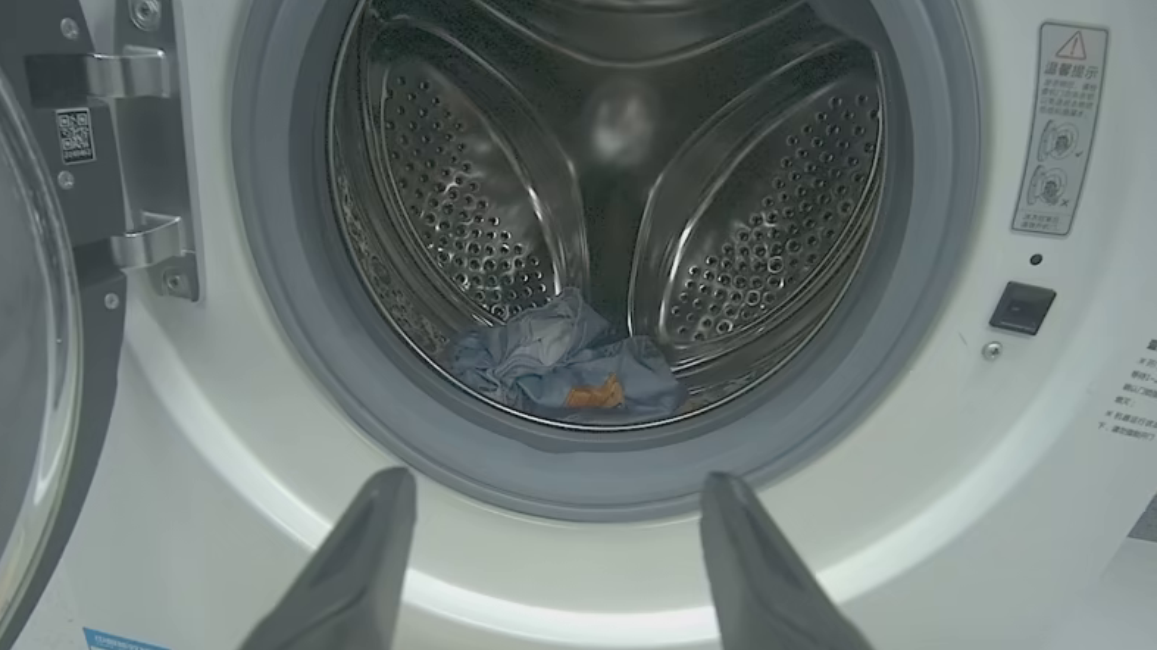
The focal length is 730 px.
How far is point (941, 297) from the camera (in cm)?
32.7
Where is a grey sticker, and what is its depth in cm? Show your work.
Pixel: (1073, 44)
Edge pixels: (1046, 234), (1075, 25)
Size in the image = √((1075 - 1046)² + (234 - 25)²) = 211 px
Physical size ≈ 8.1 cm
Depth = focal length × physical size / size in the image = 730 × 8.1 / 211 = 28.0 cm
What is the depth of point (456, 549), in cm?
44.9
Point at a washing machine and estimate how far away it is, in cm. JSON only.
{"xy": [916, 152], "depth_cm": 29.6}
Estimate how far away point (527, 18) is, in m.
0.619
